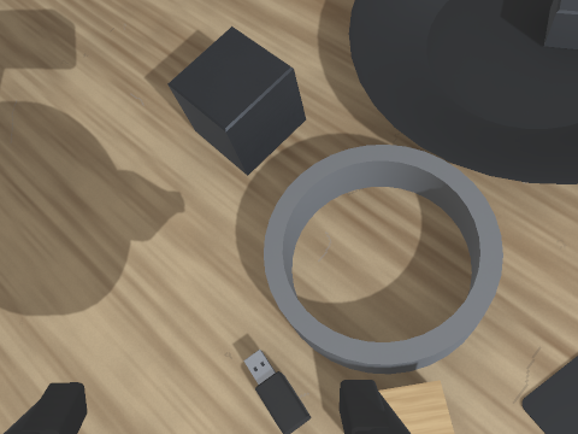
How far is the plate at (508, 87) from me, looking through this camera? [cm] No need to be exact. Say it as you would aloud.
Twenty-five centimetres.
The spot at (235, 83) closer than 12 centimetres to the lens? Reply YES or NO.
NO.
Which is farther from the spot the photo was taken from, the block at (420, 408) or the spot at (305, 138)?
The spot at (305, 138).
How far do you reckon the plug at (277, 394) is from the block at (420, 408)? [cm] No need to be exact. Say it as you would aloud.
Five centimetres.
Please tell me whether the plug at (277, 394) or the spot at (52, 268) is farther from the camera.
The spot at (52, 268).
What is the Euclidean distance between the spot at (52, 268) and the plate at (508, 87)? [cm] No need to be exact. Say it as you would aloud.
Twenty-four centimetres.
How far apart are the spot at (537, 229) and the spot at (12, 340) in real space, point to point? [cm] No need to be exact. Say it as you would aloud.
Twenty-four centimetres.
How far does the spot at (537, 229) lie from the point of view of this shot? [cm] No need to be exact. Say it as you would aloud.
Twenty-three centimetres.
